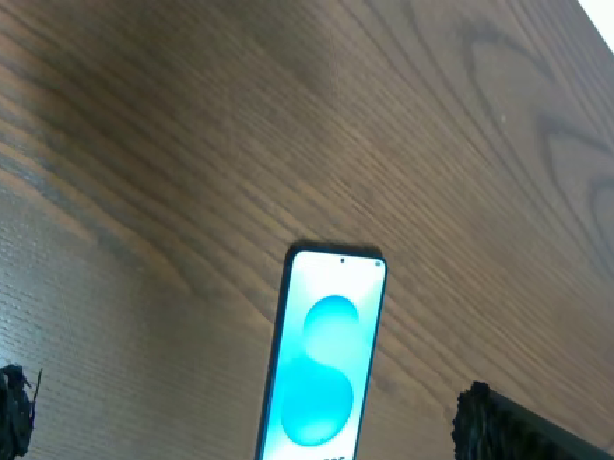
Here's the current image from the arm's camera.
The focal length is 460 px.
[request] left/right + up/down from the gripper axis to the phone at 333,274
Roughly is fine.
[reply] Go 6 cm right and 7 cm down.
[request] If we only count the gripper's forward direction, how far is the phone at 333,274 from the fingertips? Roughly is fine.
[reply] Estimated 18 cm.
